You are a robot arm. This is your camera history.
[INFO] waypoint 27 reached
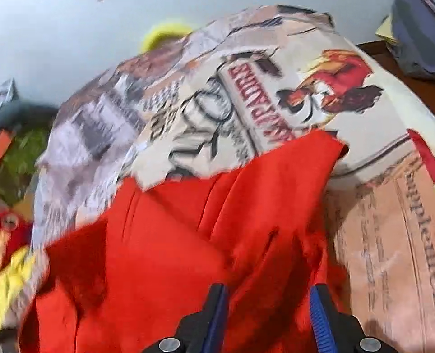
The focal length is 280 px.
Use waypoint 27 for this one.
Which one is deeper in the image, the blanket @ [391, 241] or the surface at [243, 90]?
Probably the surface at [243, 90].
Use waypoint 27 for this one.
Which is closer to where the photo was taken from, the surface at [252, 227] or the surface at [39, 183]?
The surface at [252, 227], it seems.
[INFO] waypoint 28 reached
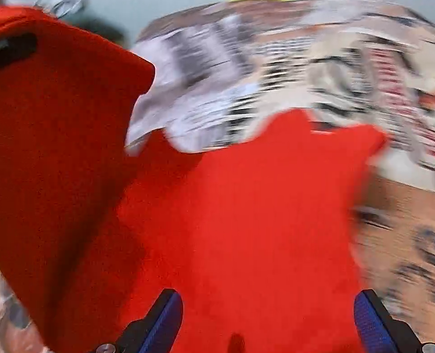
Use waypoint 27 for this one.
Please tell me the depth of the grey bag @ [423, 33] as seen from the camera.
Looks like 852mm.
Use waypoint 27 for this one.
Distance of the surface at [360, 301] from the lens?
That's 170mm.
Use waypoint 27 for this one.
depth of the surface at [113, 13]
1185mm, roughly.
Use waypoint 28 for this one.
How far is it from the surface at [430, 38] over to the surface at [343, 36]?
Around 200mm, point to point.
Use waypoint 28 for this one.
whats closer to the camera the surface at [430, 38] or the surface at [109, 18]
The surface at [430, 38] is nearer the lens.
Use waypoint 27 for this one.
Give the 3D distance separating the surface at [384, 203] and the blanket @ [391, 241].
Roughly 41mm in a straight line.
